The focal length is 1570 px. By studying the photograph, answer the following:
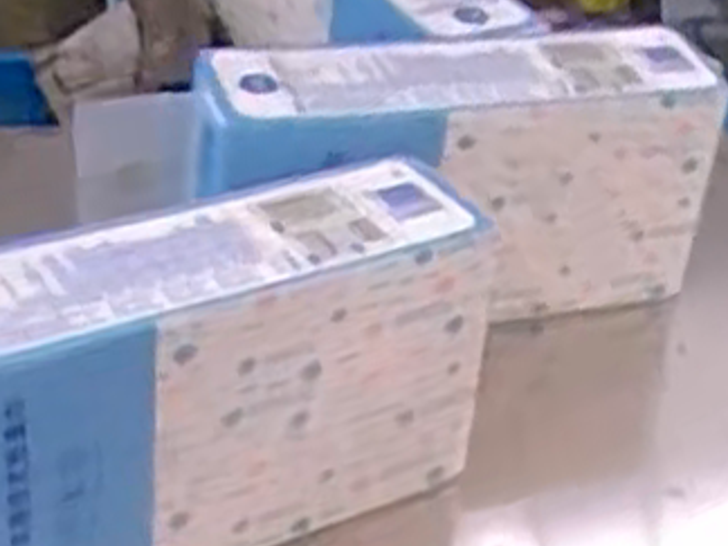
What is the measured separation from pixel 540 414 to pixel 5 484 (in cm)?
40.9

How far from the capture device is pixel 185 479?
29.45 inches

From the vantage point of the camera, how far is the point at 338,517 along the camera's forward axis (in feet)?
2.695

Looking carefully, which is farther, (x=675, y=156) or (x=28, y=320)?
(x=675, y=156)

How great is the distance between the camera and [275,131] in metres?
0.886

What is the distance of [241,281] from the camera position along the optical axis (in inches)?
28.56

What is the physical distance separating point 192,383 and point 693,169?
0.407m

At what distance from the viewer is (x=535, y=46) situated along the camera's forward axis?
38.26 inches

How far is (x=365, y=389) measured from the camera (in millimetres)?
790

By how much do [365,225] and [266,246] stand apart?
5.3cm

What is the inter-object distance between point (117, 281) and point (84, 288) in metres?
0.016

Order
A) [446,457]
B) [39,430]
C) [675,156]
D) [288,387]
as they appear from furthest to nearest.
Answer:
[675,156] > [446,457] > [288,387] > [39,430]

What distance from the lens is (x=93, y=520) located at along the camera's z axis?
2.399ft

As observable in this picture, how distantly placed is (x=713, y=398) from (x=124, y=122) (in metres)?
0.420

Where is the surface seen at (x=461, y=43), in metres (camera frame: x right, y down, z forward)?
(0.062, -0.146, 0.998)

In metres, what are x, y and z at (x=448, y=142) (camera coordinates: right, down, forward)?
(0.049, -0.075, 0.905)

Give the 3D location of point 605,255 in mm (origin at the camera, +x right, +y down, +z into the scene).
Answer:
(154, -12, 998)

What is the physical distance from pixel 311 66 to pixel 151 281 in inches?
9.42

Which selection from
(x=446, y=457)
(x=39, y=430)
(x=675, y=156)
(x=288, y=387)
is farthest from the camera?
(x=675, y=156)

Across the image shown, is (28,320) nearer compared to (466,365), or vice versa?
(28,320)

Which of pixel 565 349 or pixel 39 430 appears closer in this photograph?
pixel 39 430

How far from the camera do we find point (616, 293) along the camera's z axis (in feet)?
3.341

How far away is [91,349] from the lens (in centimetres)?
67.8
